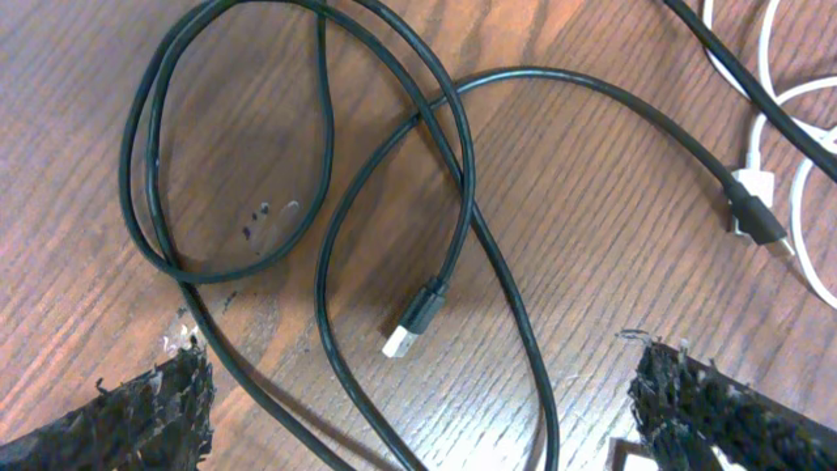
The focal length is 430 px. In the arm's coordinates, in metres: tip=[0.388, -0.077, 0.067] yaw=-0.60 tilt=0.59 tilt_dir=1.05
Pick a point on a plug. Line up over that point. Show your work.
Plug: at (428, 300)
Where the gripper would land: (425, 351)
Error right in the picture ≈ 0.002 m
Error up in the picture ≈ 0.021 m
Picture right, in the arm's axes = (cos(yaw), sin(yaw)) = (cos(-0.60), sin(-0.60)) = (0.825, -0.565)
Picture up, in the arm's axes = (-sin(yaw), cos(yaw)) = (0.565, 0.825)
Move = error right × picture right + error up × picture up = 0.002 × (0.825, -0.565) + 0.021 × (0.565, 0.825) = (0.014, 0.016) m
Target = tip + move = (0.388, -0.077) + (0.014, 0.016) = (0.402, -0.061) m
Length of the move = √(0.014² + 0.016²) = 0.021 m
Lined up before moving (within 0.02 m)? 0.021 ≥ 0.02, so no
